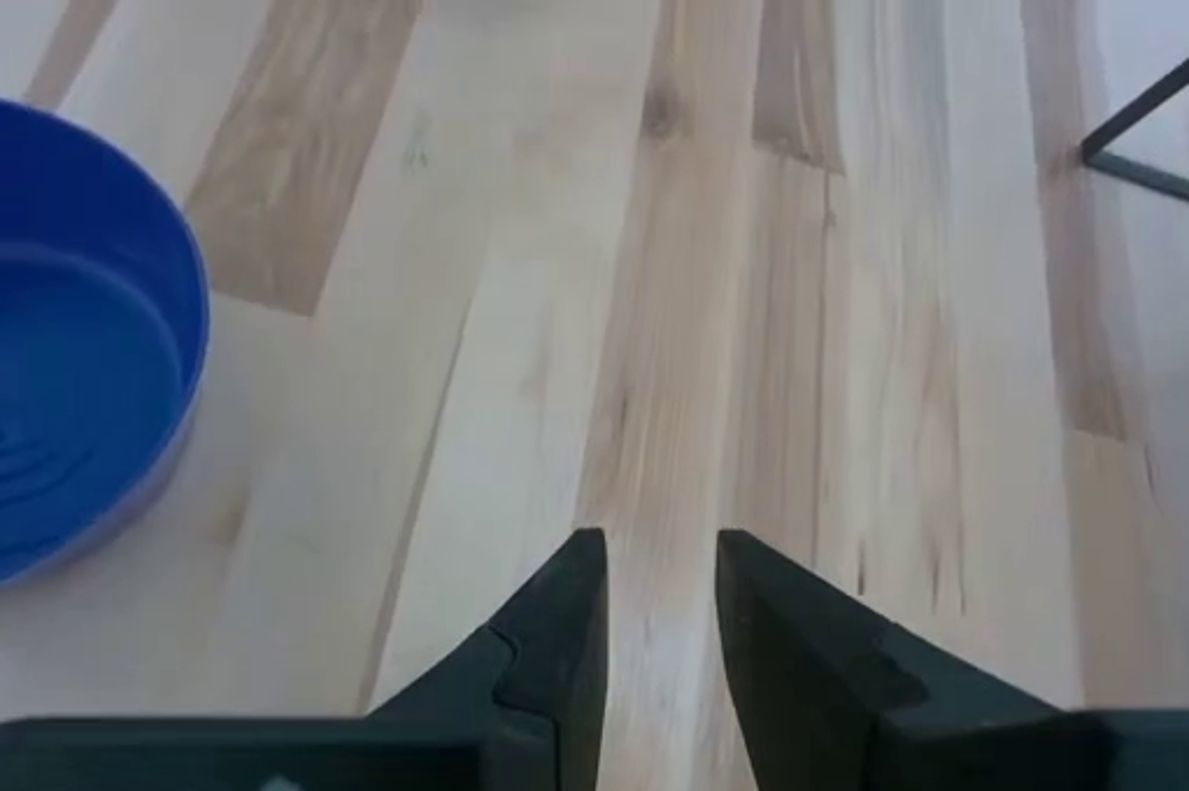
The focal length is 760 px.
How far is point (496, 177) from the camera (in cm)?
25.0
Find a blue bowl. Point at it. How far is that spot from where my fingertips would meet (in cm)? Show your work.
Where the fingertips would meet: pixel (662, 552), depth ≈ 10.9 cm
Blue bowl: pixel (24, 294), depth ≈ 19.9 cm
Ahead = object depth - fingertip depth = 19.9 - 10.9 = 9.0 cm
Right of the fingertips ≈ -16.1 cm
Down from the fingertips ≈ -5.3 cm
Straight-line distance = sqrt(ahead^2 + right^2 + down^2) = sqrt(9.0^2 + (-16.1)^2 + (-5.3)^2) = 19.2 cm
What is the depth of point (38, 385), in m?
0.193
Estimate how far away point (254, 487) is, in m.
0.198
